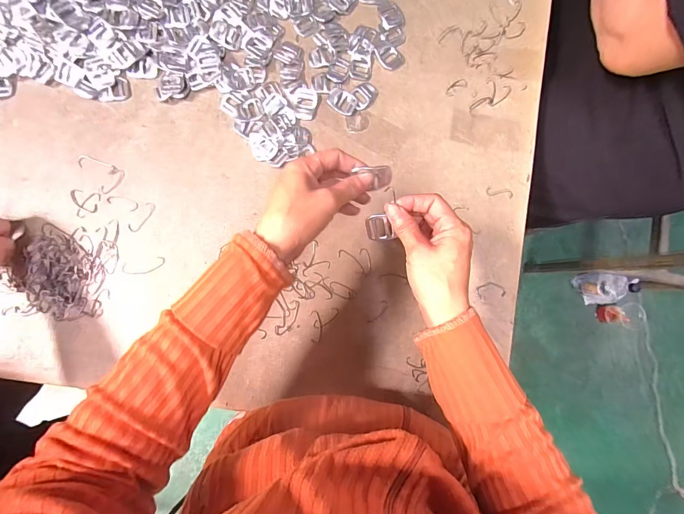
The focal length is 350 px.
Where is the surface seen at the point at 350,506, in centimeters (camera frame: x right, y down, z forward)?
(0.5, 14.5, 20.3)

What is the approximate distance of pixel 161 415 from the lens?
0.794 feet

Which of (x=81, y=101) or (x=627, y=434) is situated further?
(x=627, y=434)

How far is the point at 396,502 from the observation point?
9.27 inches

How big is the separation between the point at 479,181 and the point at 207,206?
0.370 meters

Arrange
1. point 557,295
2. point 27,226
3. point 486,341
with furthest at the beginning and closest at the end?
point 557,295
point 27,226
point 486,341

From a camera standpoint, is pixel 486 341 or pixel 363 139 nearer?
pixel 486 341

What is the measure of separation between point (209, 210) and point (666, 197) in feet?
2.046

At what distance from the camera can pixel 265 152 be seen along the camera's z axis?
0.455 metres

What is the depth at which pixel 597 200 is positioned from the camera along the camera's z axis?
555mm

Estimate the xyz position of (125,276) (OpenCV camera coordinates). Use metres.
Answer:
(-0.271, 0.025, 0.437)

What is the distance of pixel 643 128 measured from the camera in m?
0.465

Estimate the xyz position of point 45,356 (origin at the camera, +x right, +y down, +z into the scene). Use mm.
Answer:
(-374, 126, 440)

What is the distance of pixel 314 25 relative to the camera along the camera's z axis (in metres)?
0.482

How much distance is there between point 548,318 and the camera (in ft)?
4.502

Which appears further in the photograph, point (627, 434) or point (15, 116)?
point (627, 434)

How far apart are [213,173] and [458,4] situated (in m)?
0.427

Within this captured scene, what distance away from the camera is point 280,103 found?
0.463m

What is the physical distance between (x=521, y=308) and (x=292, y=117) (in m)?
1.277

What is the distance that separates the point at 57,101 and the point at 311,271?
0.398m

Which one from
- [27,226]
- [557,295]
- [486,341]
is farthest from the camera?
[557,295]

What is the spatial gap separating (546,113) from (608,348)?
4.047 feet

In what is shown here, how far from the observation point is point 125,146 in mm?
451
